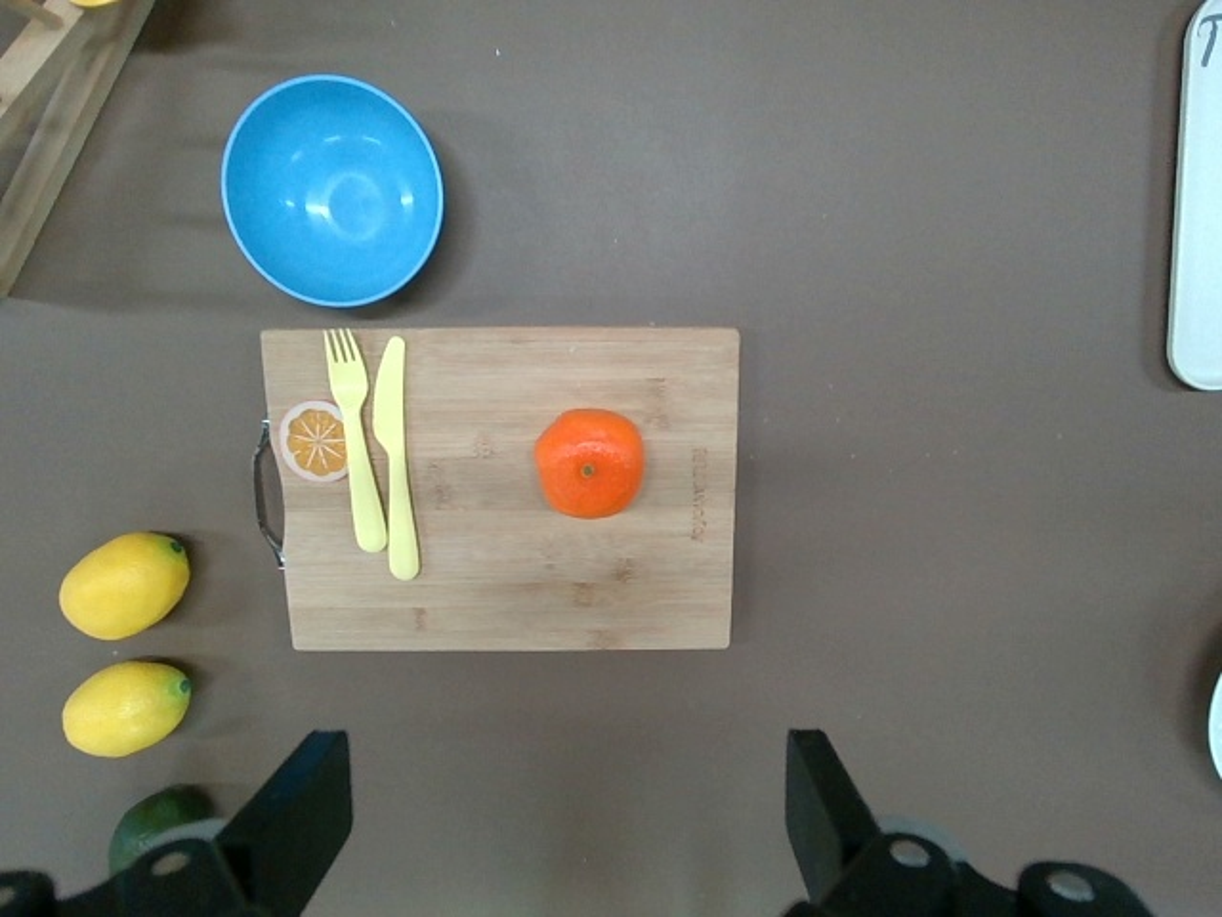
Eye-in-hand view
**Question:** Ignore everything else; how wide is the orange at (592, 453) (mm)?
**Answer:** 70

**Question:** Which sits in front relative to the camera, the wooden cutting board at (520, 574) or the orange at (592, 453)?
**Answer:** orange

